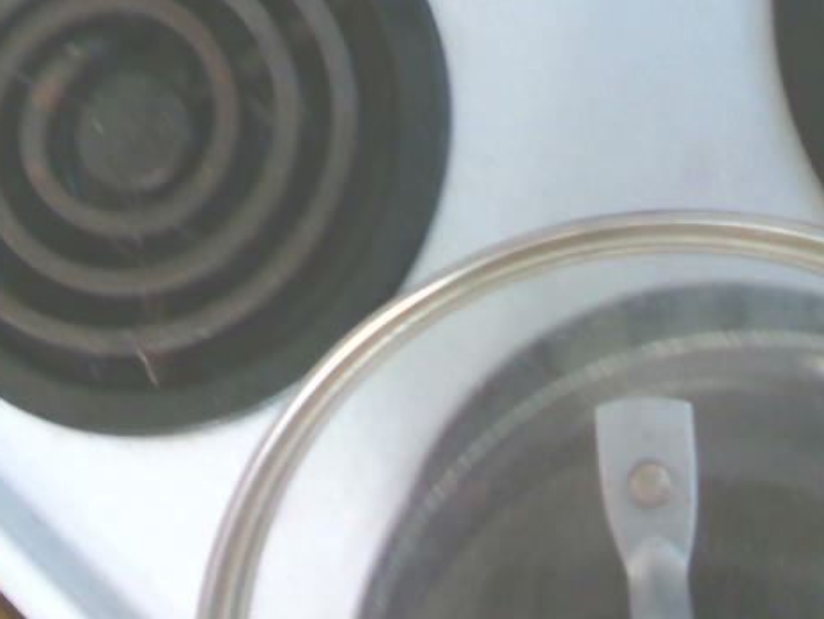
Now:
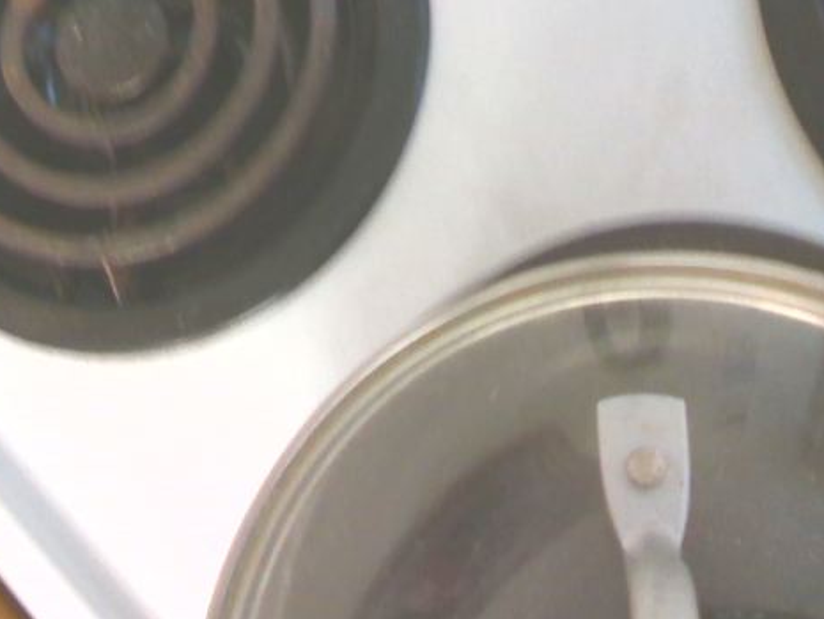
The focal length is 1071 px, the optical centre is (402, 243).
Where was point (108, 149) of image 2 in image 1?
[137, 242]
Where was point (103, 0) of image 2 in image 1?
[122, 91]
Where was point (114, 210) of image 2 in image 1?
[146, 304]
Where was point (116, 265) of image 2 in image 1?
[151, 354]
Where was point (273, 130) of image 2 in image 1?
[301, 218]
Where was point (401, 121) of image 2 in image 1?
[427, 203]
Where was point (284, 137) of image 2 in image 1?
[312, 226]
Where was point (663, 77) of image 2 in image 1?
[687, 149]
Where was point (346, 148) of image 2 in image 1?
[374, 232]
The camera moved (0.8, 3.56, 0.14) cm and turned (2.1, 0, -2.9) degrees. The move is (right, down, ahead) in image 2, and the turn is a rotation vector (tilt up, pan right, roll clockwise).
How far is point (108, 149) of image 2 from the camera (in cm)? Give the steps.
Same point in image 1: (137, 242)
Lens distortion: small
With the camera's turn undone = (137, 242) rotated by (-2.1, 0, 2.9) degrees = (136, 268)
Parallax in y = 268 - 149 = 119 px
Pixels from centre = 268 - 243 = 25 px
Depth = (focal length * move down - pixels from centre * move ahead) / parallax = (1071 * 3.56 - 25 * 0.14) / 119 = (3812.76 - 3.5) / 119 = 3809.26 / 119 = 32.0 cm
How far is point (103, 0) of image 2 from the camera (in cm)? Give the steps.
Same point in image 1: (122, 91)
Lens distortion: small
With the camera's turn undone = (122, 91) rotated by (-2.1, 0, 2.9) degrees = (130, 117)
Parallax in y = 117 - 0 = 117 px
Pixels from centre = 117 - 243 = -126 px
Depth = (focal length * move down - pixels from centre * move ahead) / parallax = (1071 * 3.56 - (-126) * 0.14) / 117 = (3812.76 - (-17.64)) / 117 = 3830.4 / 117 = 32.7 cm
